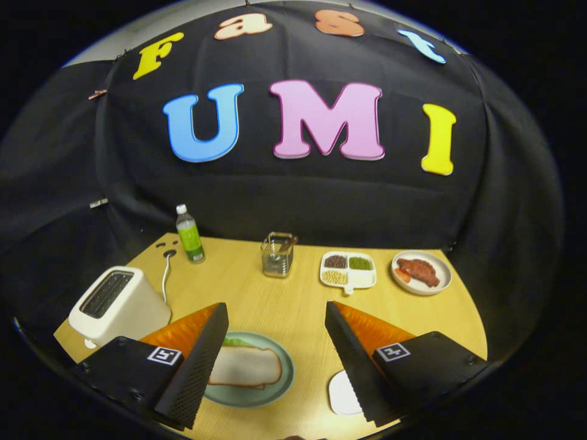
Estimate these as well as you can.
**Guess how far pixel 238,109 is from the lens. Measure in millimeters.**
about 538 millimeters

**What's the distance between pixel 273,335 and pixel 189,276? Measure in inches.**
about 13.1 inches

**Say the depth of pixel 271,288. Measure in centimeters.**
about 48.1 centimeters

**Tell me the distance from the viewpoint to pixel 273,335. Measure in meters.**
about 0.338 meters

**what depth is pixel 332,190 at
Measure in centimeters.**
about 63.5 centimeters

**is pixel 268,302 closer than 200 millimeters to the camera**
no

